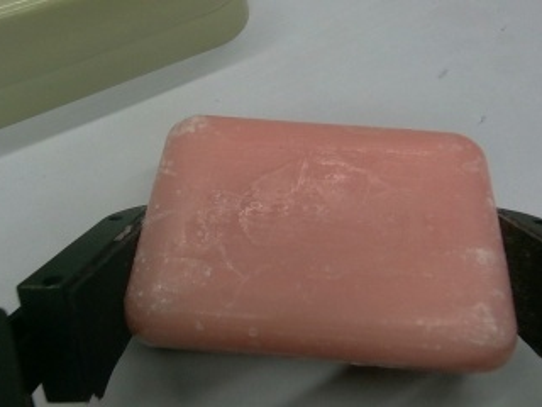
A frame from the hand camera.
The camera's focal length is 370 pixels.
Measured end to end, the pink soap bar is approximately 7.0 centimeters.
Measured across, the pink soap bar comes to 4.7 centimeters.
